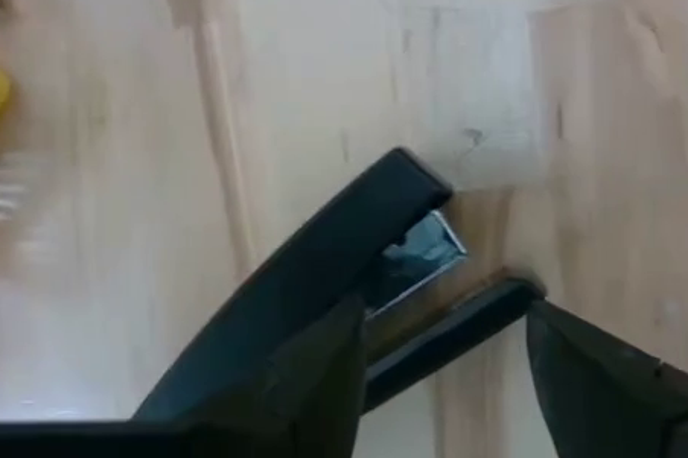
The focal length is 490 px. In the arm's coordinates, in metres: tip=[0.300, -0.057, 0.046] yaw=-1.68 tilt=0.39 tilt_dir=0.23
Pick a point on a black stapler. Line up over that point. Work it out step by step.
Black stapler: pixel (402, 242)
Spot straight below the gripper: (455, 301)
Gap right in the picture ≈ -0.015 m
Gap up in the picture ≈ 0.017 m
Picture right, in the arm's axes = (cos(yaw), sin(yaw)) = (cos(-1.68), sin(-1.68)) = (-0.109, -0.994)
Picture up, in the arm's axes = (-sin(yaw), cos(yaw)) = (0.994, -0.109)
Move = gap right * picture right + gap up * picture up = -0.015 * (-0.109, -0.994) + 0.017 * (0.994, -0.109) = (0.019, 0.013) m
Goal = tip + move = (0.300, -0.057) + (0.019, 0.013) = (0.319, -0.044) m
Length of the move = sqrt(0.019^2 + 0.013^2) = 0.023 m
Lined up before moving (within 0.02 m)? 0.023 >= 0.02, so no
